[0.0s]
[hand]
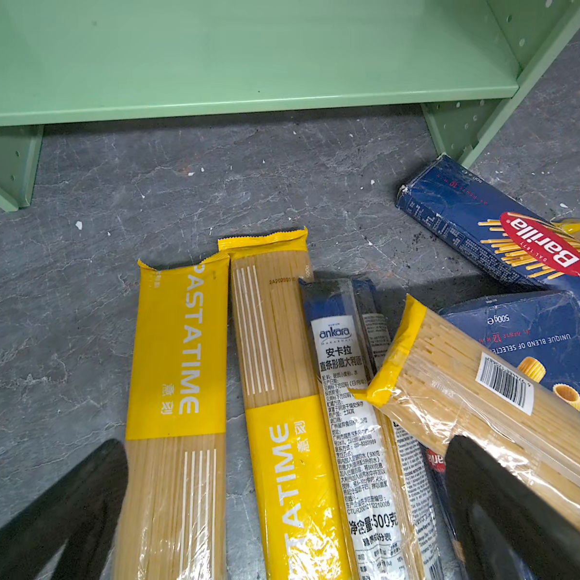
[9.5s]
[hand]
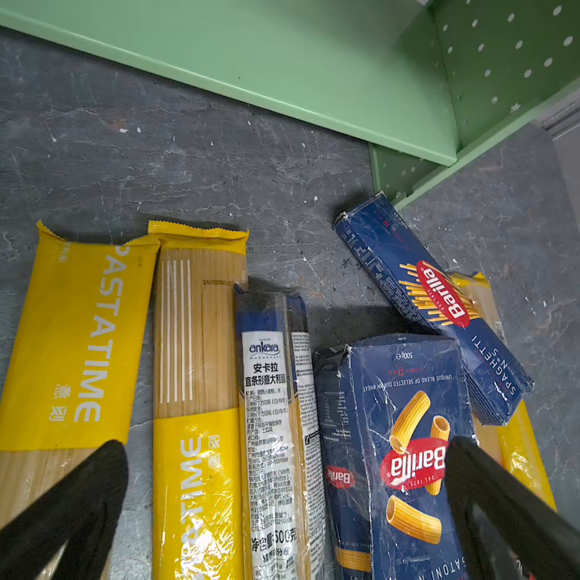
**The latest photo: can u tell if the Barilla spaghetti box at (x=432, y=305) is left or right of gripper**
Right.

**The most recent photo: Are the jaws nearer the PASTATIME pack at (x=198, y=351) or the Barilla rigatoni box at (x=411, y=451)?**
The PASTATIME pack.

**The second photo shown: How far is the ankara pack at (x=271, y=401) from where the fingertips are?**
~17.5 centimeters.

